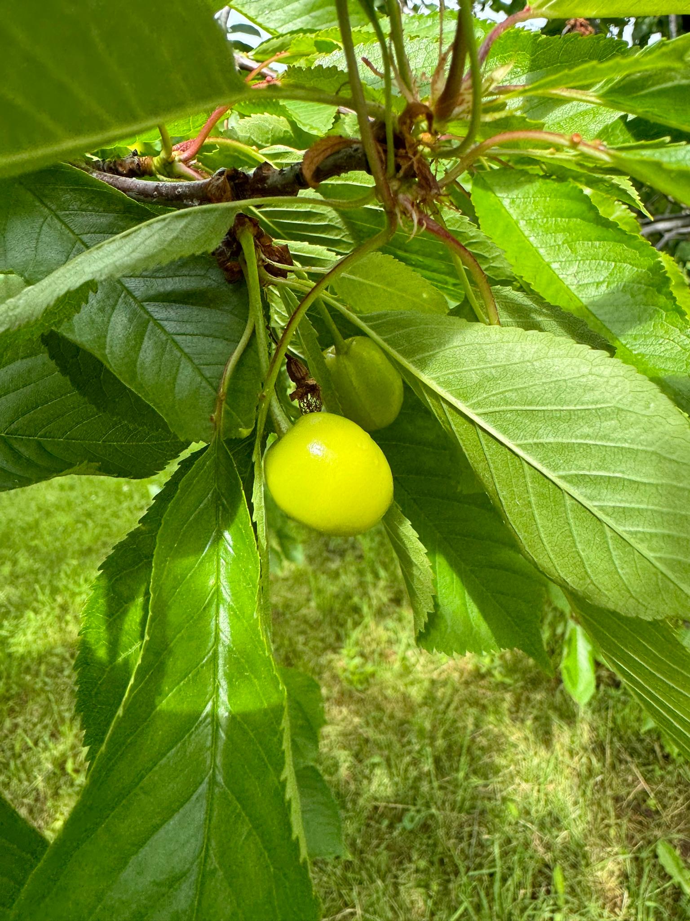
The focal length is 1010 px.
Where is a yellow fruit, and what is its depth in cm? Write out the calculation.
Pixel: (329, 475)
Opposite edges: (277, 441), (385, 513)
Size in the image = sqrt((385 - 277)^2 + (513 - 441)^2) = 130 px
Real size ≈ 2.0 cm
Distance from the camera = focal length * real size / size in the image = 1010 * 2.0 / 130 = 15.5 cm
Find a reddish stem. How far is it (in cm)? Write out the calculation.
Pixel: (525, 136)
Opposite edges: (441, 180), (599, 141)
Size in the image = sqrt((599 - 441)^2 + (180 - 141)^2) = 163 px
Real size ≈ 2.3 cm
Distance from the camera = focal length * real size / size in the image = 1010 * 2.3 / 163 = 14.3 cm
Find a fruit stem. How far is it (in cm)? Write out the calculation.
Pixel: (301, 313)
Opposite edges: (257, 440), (393, 225)
Size in the image = sqrt((393 - 257)^2 + (440 - 225)^2) = 254 px
Real size ≈ 4.0 cm
Distance from the camera = focal length * real size / size in the image = 1010 * 4.0 / 254 = 15.9 cm
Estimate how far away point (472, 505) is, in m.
0.209
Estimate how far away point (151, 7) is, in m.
0.125
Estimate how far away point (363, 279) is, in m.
0.185
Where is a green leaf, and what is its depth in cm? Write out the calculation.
Pixel: (119, 621)
Opposite edges: (88, 756), (187, 458)
Size in the image = sqrt((187 - 88)^2 + (756 - 458)^2) = 314 px
Real size ≈ 5.8 cm
Distance from the camera = focal length * real size / size in the image = 1010 * 5.8 / 314 = 18.7 cm
